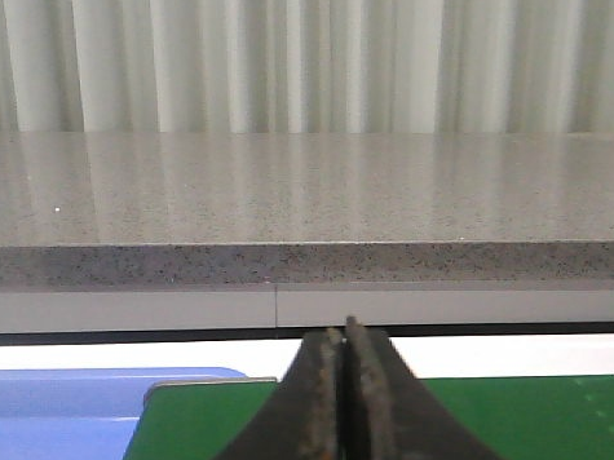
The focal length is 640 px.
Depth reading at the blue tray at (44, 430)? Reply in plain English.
As far as I can tell, the blue tray at (44, 430) is 45.5 centimeters from the camera.
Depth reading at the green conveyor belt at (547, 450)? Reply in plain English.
As far as I can tell, the green conveyor belt at (547, 450) is 31.7 centimeters from the camera.
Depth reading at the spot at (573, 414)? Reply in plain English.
As far as I can tell, the spot at (573, 414) is 34.4 centimeters from the camera.
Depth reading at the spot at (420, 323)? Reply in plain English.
As far as I can tell, the spot at (420, 323) is 58.4 centimeters from the camera.
